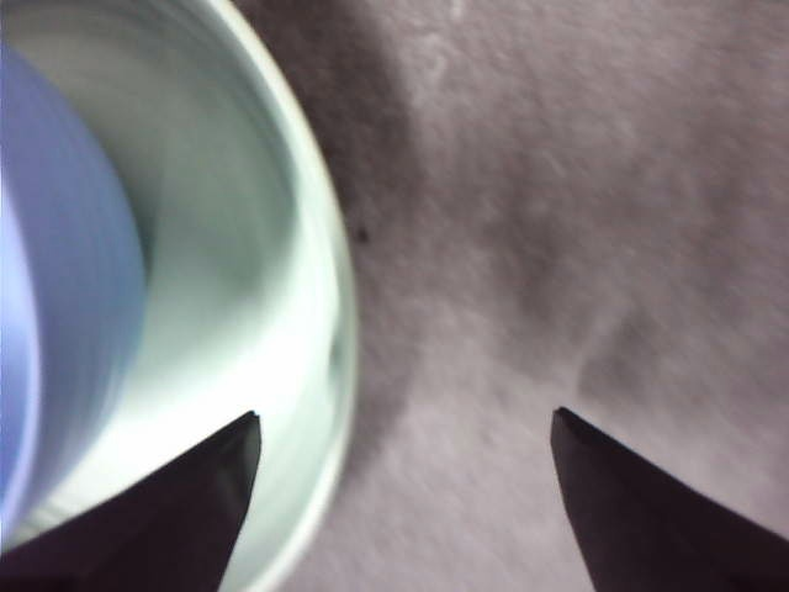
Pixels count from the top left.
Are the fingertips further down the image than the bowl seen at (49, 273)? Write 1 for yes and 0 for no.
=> 1
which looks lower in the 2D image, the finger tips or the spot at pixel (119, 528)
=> the spot at pixel (119, 528)
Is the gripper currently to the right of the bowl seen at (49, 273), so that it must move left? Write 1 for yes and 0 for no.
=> 1
